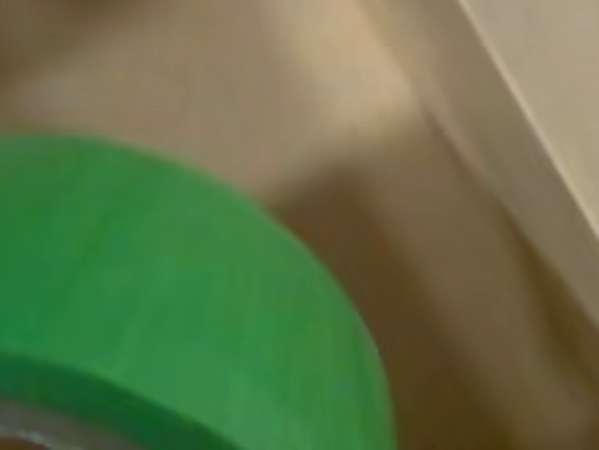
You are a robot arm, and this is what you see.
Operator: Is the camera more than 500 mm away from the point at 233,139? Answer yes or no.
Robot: No.
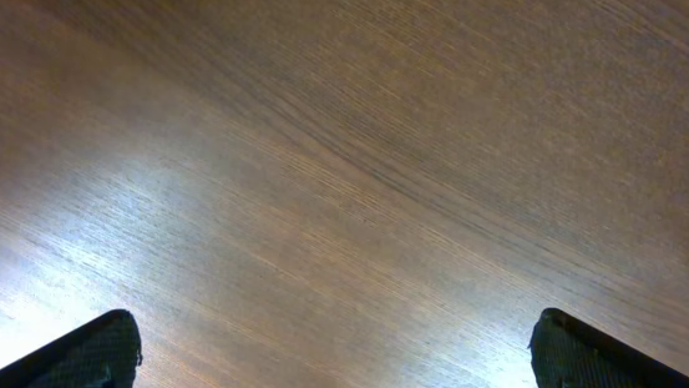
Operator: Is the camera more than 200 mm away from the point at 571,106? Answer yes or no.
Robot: Yes.
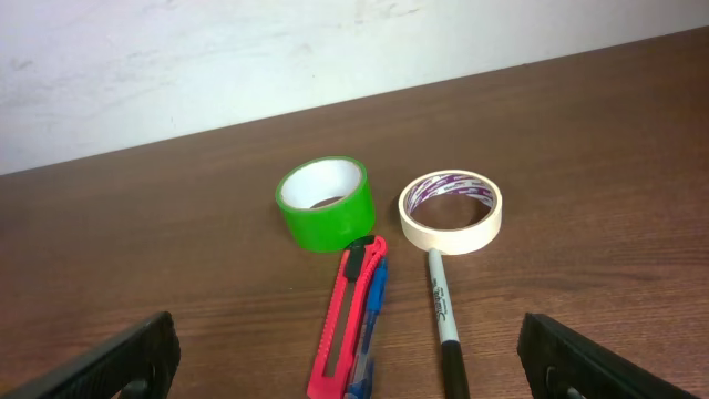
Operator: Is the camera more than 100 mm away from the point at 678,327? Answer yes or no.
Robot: Yes.
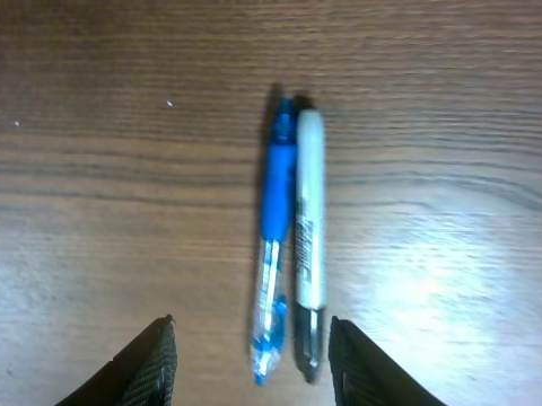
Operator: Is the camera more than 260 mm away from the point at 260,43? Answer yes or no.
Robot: No.
